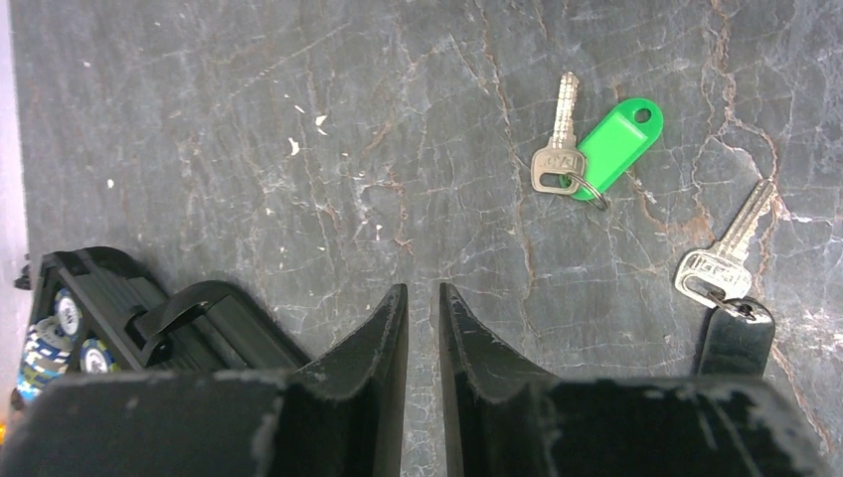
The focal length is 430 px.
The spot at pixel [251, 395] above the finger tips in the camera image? No.
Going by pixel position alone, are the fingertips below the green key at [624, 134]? Yes.
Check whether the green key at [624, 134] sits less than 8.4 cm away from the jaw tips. No.
